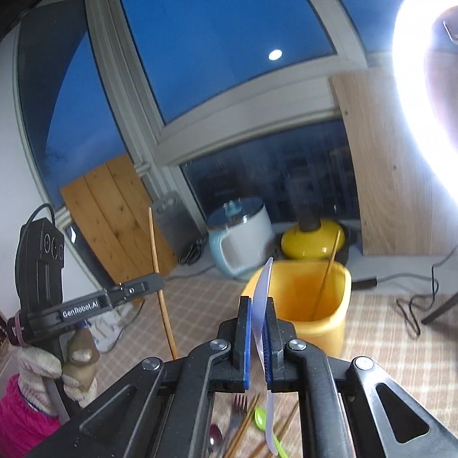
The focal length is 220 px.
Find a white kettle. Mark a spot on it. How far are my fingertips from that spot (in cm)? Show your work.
Where the fingertips would meet: at (254, 304), depth ≈ 12.9 cm
White kettle: at (241, 234), depth ≈ 52.4 cm
Forward = object depth − fingertip depth = 52.4 − 12.9 = 39.5 cm
Right of the fingertips ≈ -2.7 cm
Down from the fingertips ≈ -6.2 cm
Total distance = √(forward² + right² + down²) = √(39.5² + (-2.7)² + (-6.2)²) = 40.1 cm
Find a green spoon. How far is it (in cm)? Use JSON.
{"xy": [259, 412], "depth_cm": 25.4}
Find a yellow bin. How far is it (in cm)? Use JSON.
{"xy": [294, 280], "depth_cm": 33.5}
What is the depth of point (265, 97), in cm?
42.3
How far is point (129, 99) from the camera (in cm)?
56.3
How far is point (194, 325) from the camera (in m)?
0.476
